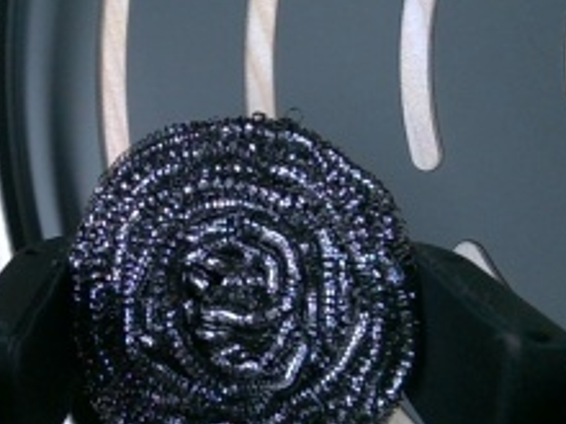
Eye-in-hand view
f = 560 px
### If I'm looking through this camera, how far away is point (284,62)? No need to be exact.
16 cm.

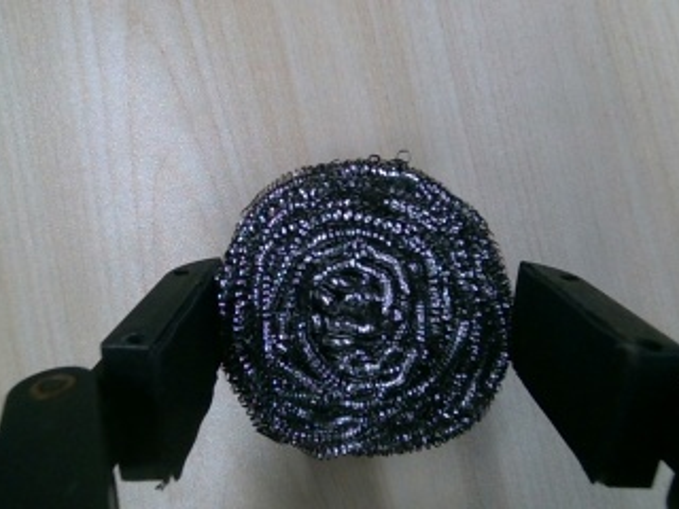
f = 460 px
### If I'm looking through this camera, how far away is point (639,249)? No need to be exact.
12 cm.

